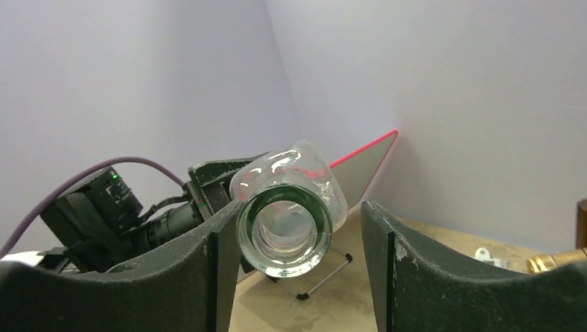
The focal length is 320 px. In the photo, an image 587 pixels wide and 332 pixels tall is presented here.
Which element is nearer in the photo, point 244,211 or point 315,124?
point 244,211

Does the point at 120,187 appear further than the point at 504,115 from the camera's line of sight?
No

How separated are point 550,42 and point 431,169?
311 mm

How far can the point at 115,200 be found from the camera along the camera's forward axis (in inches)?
11.85

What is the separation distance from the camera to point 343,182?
68.9 cm

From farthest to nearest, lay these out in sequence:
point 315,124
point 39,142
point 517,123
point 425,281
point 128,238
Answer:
point 315,124 > point 39,142 > point 517,123 > point 128,238 > point 425,281

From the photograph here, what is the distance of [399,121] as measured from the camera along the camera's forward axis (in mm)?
694

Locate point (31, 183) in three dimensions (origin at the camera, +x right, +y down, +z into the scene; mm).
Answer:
(-479, 32, 604)

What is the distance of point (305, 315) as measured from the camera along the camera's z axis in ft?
2.02

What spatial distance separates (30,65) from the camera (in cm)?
59.0

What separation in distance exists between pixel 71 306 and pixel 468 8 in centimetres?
61.1

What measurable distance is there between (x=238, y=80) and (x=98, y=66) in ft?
1.01

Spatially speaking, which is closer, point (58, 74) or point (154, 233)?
point (154, 233)

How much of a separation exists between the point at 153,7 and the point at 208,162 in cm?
57.6

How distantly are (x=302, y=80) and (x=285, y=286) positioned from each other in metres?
0.53

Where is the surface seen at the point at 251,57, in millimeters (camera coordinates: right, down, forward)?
(-109, -283, 857)

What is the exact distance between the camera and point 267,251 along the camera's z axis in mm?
100

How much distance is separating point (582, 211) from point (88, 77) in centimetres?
78.7

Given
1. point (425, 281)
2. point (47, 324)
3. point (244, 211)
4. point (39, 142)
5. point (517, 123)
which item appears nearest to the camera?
point (47, 324)

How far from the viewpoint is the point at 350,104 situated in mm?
783

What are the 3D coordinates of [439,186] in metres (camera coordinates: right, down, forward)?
(0.318, 0.045, 0.691)

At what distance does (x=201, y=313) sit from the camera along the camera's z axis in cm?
8.7

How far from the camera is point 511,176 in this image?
0.56 meters
